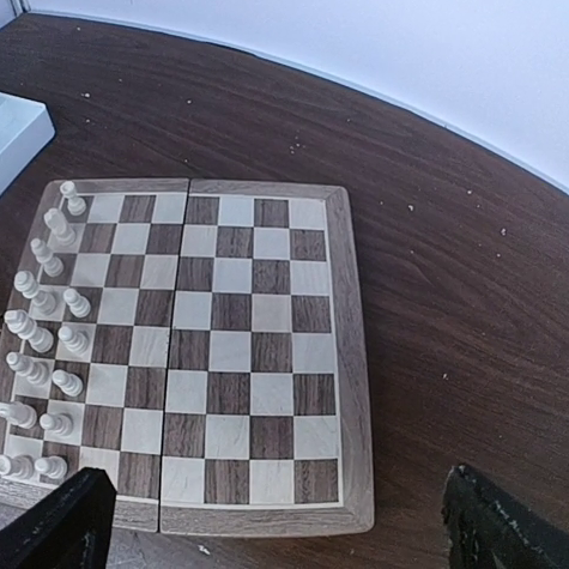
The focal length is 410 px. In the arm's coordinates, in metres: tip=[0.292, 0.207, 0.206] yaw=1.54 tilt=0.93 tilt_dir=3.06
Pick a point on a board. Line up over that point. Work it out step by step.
Board: pixel (222, 410)
Where the gripper would land: (257, 492)
Gap right in the picture: about -0.024 m
Gap up in the picture: about 0.056 m
Picture right, in the arm's axes = (cos(yaw), sin(yaw)) = (cos(1.54), sin(1.54)) = (0.031, 1.000)
Picture up, in the arm's axes = (-sin(yaw), cos(yaw)) = (-1.000, 0.031)
Move = gap right * picture right + gap up * picture up = -0.024 * (0.031, 1.000) + 0.056 * (-1.000, 0.031) = (-0.057, -0.022) m
Target = tip + move = (0.292, 0.207) + (-0.057, -0.022) = (0.235, 0.185) m
Distance to move = sqrt((-0.057)^2 + (-0.022)^2) = 0.061 m
Lined up already (within 0.02 m)? 0.061 >= 0.02, so no
